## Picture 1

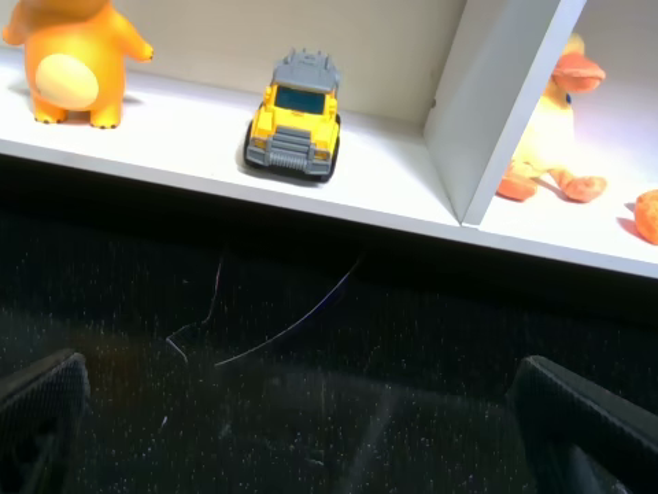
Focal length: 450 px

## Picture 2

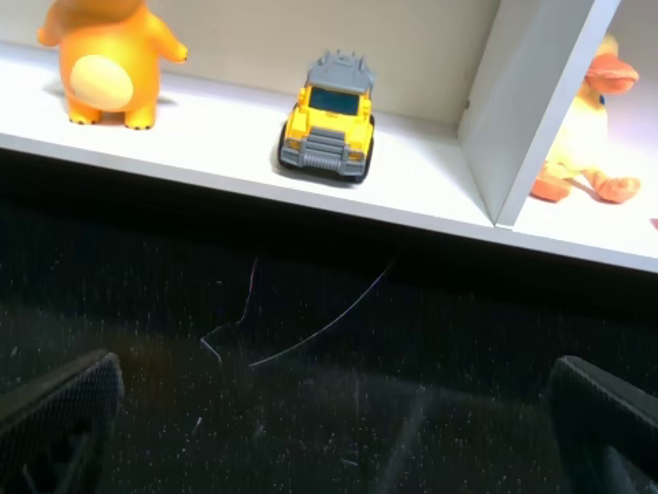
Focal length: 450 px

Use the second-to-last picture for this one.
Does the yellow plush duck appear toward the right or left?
right
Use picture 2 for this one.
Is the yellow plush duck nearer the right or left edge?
right
